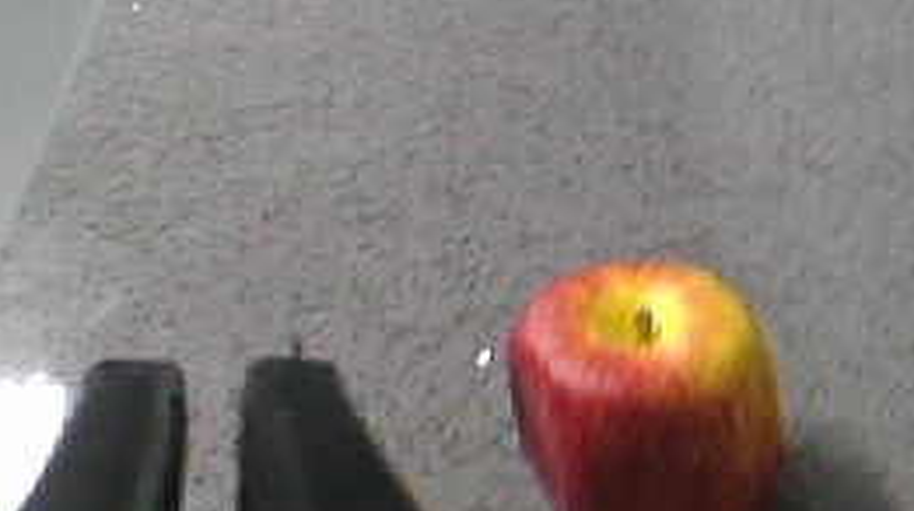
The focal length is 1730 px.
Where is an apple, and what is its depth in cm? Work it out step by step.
Position in the image: (646, 411)
Edges: (524, 439), (780, 382)
Span in pixels = √((780 - 524)² + (439 - 382)²) = 262 px
Actual span ≈ 6.6 cm
Distance from the camera = focal length × actual span / span in pixels = 1730 × 6.6 / 262 = 43.6 cm
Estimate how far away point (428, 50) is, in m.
0.770
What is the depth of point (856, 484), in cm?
47.5
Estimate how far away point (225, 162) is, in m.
0.707
